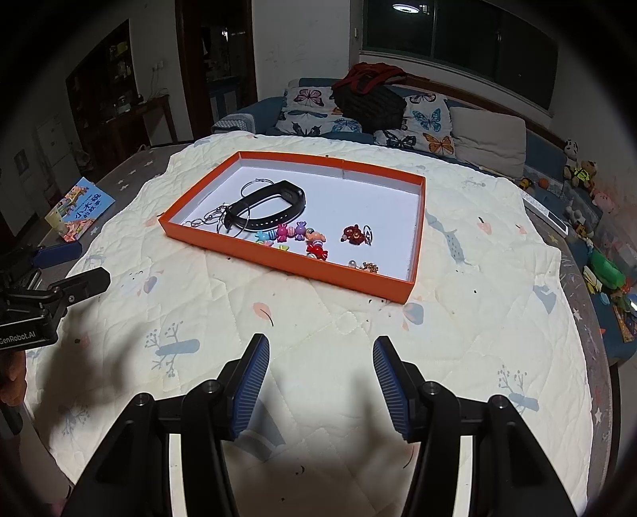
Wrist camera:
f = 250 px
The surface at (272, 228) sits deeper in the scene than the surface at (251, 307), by six centimetres.
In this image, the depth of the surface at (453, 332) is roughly eighteen centimetres.
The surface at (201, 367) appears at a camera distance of seventeen centimetres.
